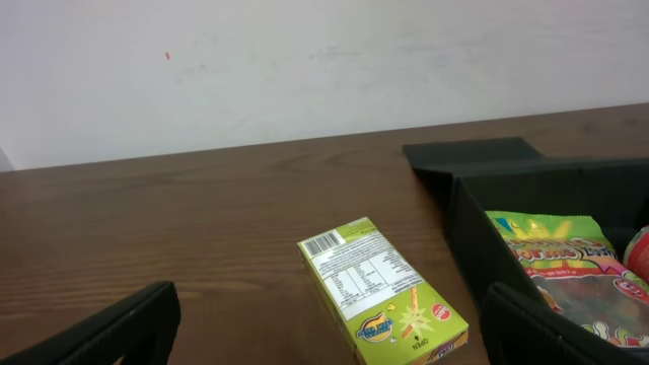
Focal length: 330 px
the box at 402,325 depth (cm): 24.1
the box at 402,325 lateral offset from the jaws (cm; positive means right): +5.5
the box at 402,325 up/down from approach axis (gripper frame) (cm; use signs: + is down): +12.8
